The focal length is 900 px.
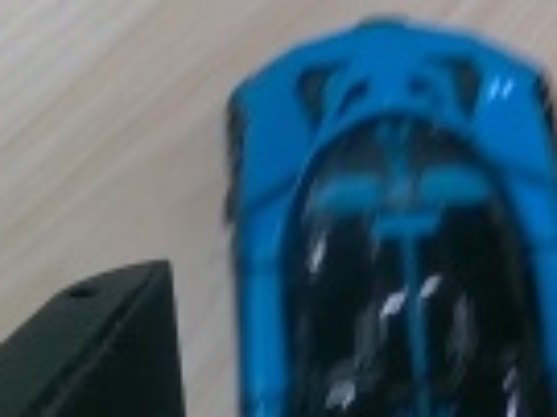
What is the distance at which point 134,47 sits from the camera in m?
0.224

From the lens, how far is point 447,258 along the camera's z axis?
15.1cm

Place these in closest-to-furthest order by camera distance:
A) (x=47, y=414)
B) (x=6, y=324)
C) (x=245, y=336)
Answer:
(x=47, y=414) < (x=245, y=336) < (x=6, y=324)

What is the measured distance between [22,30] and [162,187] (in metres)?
0.059

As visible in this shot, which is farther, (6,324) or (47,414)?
(6,324)

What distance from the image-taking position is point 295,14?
8.80 inches

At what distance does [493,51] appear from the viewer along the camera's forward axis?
18.8 centimetres

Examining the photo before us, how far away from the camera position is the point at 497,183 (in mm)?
168

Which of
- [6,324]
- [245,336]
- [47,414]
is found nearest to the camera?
[47,414]

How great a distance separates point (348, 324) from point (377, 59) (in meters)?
0.066

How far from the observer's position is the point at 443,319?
14.5 cm

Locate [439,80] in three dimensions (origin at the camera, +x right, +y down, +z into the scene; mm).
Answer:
(34, -27, 185)

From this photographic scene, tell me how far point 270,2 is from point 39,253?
8.2cm

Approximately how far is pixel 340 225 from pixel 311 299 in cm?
1.6

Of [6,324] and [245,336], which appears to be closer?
[245,336]

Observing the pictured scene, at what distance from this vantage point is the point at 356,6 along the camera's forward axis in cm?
22.2

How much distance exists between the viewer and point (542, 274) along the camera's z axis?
0.517 feet

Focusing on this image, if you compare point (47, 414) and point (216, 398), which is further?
point (216, 398)

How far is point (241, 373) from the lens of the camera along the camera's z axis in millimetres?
158

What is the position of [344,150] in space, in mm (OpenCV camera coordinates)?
(13, -11, 176)

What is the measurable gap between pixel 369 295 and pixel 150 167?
76mm

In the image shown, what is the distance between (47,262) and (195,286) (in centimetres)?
3.3

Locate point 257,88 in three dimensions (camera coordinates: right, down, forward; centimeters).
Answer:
(-0.3, -2.4, 18.5)
